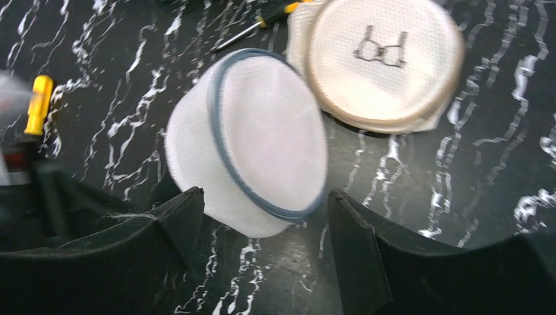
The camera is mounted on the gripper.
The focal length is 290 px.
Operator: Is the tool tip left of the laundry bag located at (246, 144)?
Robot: No.
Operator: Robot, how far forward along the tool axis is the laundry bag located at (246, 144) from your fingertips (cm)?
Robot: ~8.6 cm.
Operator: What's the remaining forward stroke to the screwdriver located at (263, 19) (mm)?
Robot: ~279 mm.
